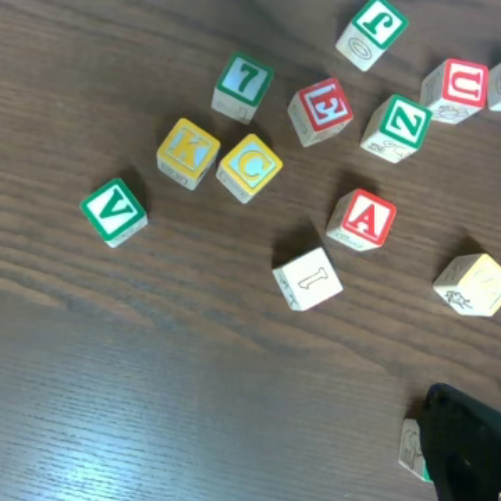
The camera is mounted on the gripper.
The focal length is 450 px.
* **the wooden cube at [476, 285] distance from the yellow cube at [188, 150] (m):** 0.201
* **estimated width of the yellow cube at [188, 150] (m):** 0.033
